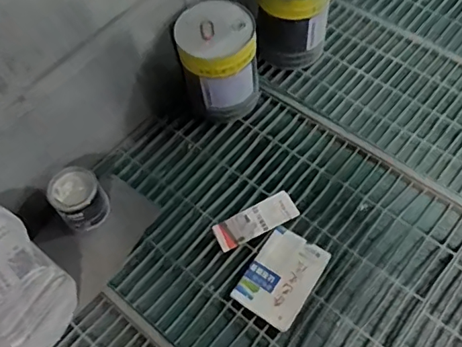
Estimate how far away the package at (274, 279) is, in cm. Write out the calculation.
Edges: (304, 238), (255, 315)
Actual span ≈ 28.5 cm
Span in the image = sqrt((304 - 255)^2 + (315 - 238)^2) = 91 px
Focal length ≈ 490 px
Depth = focal length * actual span / span in the image = 490 * 28.5 / 91 = 153.5 cm
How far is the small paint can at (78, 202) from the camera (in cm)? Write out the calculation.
Edges: (59, 171), (99, 225)
Actual span ≈ 22.1 cm
Span in the image = sqrt((99 - 59)^2 + (225 - 171)^2) = 67 px
Depth = focal length * actual span / span in the image = 490 * 22.1 / 67 = 161.6 cm
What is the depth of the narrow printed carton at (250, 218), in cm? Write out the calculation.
Edges: (217, 240), (293, 202)
Actual span ≈ 28.8 cm
Span in the image = sqrt((293 - 217)^2 + (240 - 202)^2) = 85 px
Depth = focal length * actual span / span in the image = 490 * 28.8 / 85 = 166.0 cm
